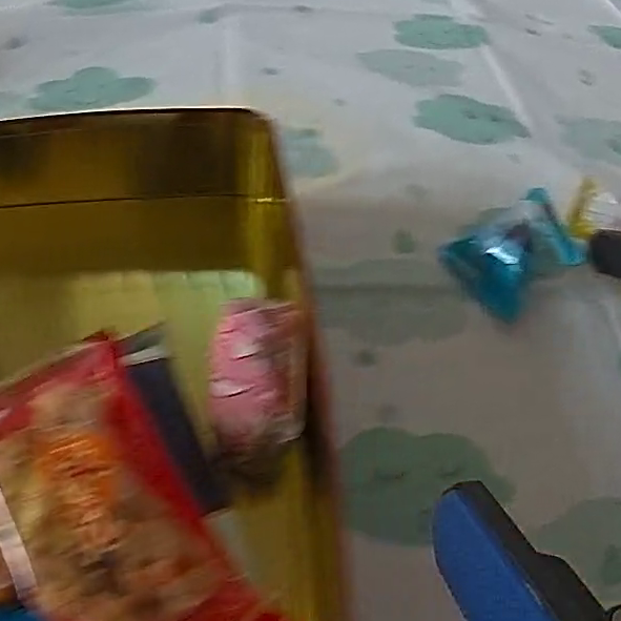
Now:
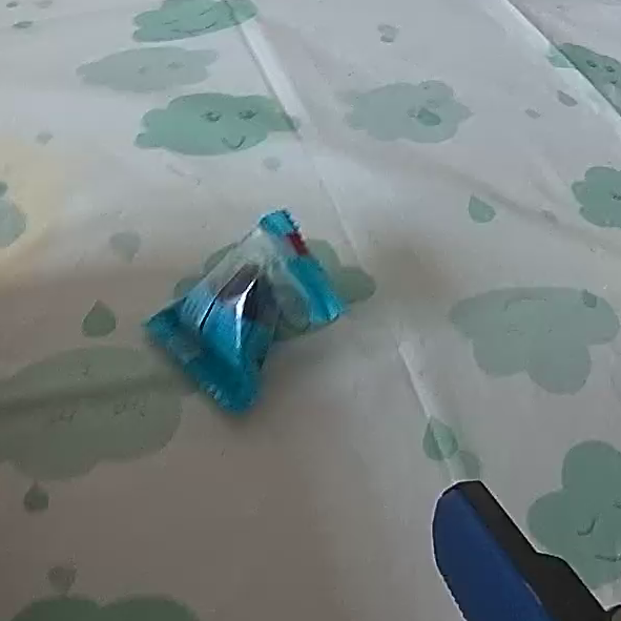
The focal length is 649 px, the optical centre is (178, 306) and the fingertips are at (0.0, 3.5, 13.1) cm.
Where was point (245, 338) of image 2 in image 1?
[521, 268]
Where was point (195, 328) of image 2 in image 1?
[478, 257]
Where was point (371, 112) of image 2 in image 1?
[579, 136]
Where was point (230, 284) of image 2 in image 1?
[513, 229]
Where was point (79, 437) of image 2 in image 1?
[395, 319]
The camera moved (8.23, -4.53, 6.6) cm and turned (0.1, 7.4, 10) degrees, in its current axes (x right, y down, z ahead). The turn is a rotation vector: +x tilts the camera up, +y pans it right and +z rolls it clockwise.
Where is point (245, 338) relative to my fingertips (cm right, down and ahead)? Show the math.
Same point in image 1: (521, 268)
Lens distortion: too large to triangulate
Estimated depth ≈ 18.3 cm
Right of the camera = (x - centre x) * depth / focal length = (245 - 178) * 18.3 / 649 = 1.9 cm
Down from the camera = (y - centre y) * depth / focal length = (338 - 306) * 18.3 / 649 = 0.9 cm
Offset = (right, down, depth) - fingertips = (1.9, 0.9, 18.3) - (0.0, 3.5, 13.1) = (1.9, -2.6, 5.2) cm
Would the fingertips close on that exact spot? no
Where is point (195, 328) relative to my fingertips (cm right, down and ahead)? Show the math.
Same point in image 1: (478, 257)
Lens distortion: too large to triangulate
Estimated depth ≈ 19.3 cm
Right of the camera = (x - centre x) * depth / focal length = (195 - 178) * 19.3 / 649 = 0.5 cm
Down from the camera = (y - centre y) * depth / focal length = (328 - 306) * 19.3 / 649 = 0.7 cm
Offset = (right, down, depth) - fingertips = (0.5, 0.7, 19.3) - (0.0, 3.5, 13.1) = (0.5, -2.8, 6.2) cm
Would the fingertips close on that exact spot? no
